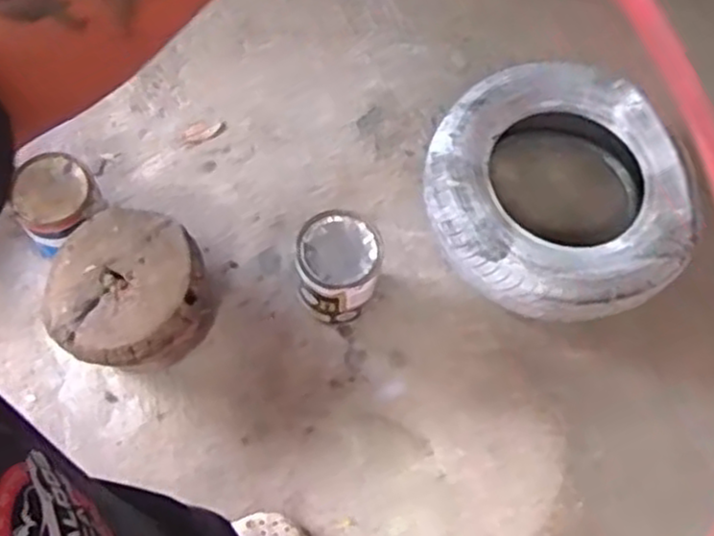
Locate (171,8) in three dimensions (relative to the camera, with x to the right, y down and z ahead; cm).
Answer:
(-9.7, -13.6, 38.4)

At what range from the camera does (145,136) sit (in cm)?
161.6

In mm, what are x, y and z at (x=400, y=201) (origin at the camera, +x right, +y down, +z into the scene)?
(95, -146, 1623)

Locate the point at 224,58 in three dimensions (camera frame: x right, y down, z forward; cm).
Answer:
(-31.8, -50.1, 176.1)

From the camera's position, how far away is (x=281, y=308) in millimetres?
1507

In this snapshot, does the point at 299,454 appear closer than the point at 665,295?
Yes

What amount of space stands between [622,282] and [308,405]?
64.1 cm

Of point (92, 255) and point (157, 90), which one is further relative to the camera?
point (157, 90)

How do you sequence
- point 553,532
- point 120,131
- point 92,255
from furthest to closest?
point 120,131
point 553,532
point 92,255

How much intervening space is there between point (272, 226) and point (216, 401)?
1.278ft

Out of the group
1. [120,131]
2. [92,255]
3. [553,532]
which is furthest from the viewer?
[120,131]

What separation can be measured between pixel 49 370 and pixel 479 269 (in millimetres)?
856

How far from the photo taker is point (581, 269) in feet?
4.630

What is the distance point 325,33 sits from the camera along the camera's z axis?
184.1 centimetres

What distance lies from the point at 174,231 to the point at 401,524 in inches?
26.62

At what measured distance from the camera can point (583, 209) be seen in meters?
1.629

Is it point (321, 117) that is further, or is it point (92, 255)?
point (321, 117)

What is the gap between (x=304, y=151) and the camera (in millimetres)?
1662

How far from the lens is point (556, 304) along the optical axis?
56.26 inches

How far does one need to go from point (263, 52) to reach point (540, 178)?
2.381ft

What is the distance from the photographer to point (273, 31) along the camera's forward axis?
1827 millimetres

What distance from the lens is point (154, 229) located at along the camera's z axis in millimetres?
1283

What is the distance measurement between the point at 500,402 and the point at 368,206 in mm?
499
